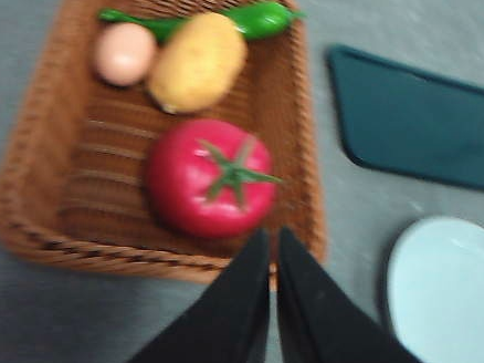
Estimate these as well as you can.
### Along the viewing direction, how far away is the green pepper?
Around 44.0 centimetres.

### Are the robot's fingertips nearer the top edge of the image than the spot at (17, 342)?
Yes.

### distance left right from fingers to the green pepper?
Left by 2.6 centimetres.

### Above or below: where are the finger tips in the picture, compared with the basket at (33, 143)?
Below.

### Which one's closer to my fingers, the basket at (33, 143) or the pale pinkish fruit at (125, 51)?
The basket.

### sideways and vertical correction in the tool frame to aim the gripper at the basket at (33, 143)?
Left by 13.6 centimetres, down by 3.9 centimetres.

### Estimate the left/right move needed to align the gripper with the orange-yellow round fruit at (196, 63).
Left by 5.7 centimetres.

